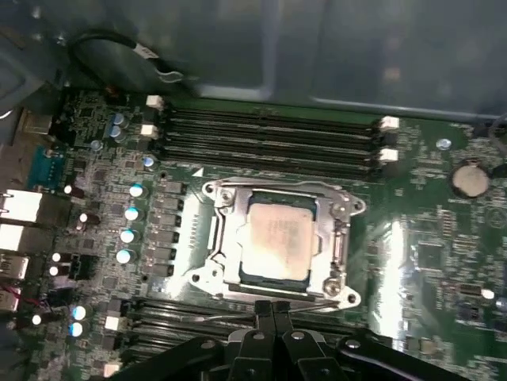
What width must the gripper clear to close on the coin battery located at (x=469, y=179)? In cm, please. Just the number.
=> 2.0
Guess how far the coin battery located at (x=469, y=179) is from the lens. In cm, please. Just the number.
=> 19.0
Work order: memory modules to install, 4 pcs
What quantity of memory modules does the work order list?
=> The work order lists 4 pcs of memory modules.
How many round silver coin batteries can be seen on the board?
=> Just one
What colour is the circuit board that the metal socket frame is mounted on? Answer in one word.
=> Green
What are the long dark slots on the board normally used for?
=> They hold memory modules for the computer.
